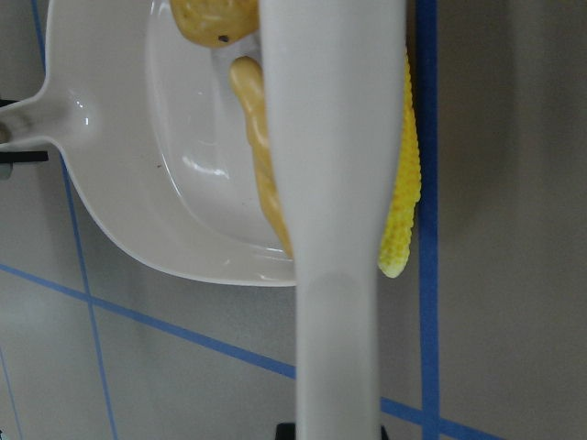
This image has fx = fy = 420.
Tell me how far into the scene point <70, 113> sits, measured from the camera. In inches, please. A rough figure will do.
11 in
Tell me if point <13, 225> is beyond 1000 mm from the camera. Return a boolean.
false
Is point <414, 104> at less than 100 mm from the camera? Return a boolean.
false
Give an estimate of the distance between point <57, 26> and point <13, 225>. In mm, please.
419 mm
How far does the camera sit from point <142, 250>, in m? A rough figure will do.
0.26 m
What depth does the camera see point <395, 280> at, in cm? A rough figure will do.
23 cm
